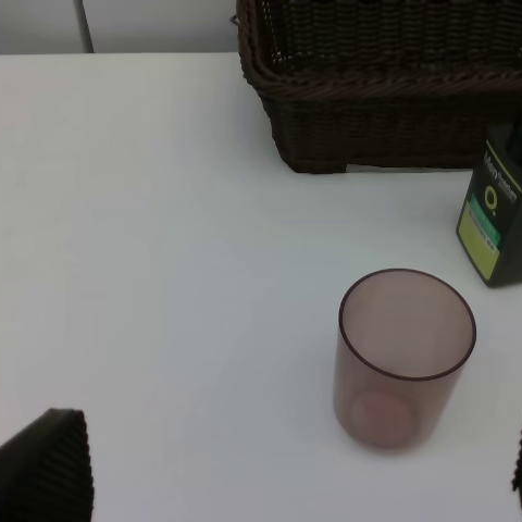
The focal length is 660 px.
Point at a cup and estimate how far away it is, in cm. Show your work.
Location: (407, 326)
Endpoints: (398, 447), (412, 270)
Apparent size = sqrt((412 - 398)**2 + (447 - 270)**2) = 178 px
Physical size ~ 9.9 cm
Distance = focal length * physical size / apparent size = 660 * 9.9 / 178 = 36.7 cm
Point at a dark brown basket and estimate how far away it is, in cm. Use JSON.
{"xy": [363, 82], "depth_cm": 45.1}
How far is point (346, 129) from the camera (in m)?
0.49
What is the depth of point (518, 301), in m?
0.46
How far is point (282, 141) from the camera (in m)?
0.51
